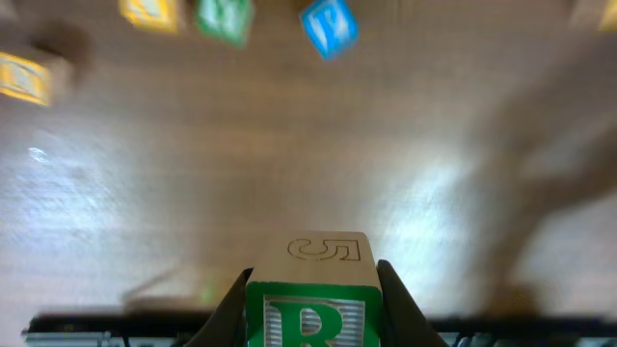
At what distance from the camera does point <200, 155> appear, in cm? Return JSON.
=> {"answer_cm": 29.7}
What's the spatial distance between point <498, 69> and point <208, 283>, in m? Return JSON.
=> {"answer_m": 0.379}
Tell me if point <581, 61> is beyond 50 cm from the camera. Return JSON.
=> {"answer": false}
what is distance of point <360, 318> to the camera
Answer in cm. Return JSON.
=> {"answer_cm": 7.8}
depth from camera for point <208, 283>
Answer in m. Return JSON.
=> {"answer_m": 0.374}
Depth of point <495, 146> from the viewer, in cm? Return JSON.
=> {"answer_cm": 31.3}
